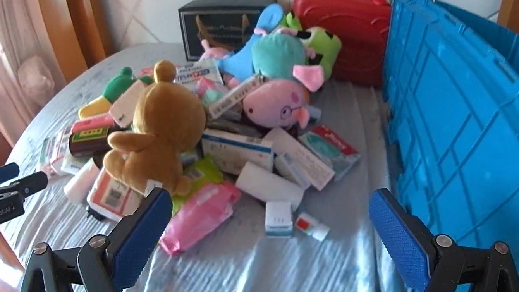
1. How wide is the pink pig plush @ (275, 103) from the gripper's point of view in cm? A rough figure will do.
Roughly 8 cm.
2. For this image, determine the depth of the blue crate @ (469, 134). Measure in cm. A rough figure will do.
Roughly 15 cm.
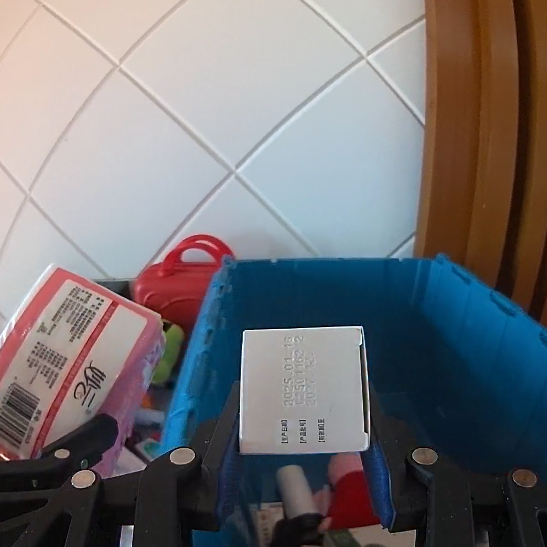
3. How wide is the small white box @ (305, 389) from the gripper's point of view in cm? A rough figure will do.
Roughly 3 cm.
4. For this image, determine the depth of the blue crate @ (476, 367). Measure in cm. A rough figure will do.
Roughly 44 cm.
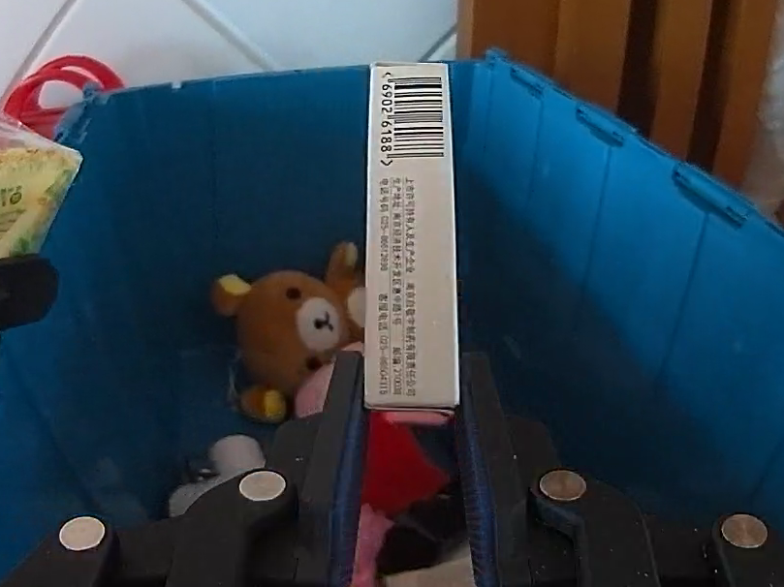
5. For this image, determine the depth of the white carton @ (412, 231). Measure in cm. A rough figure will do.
Roughly 11 cm.
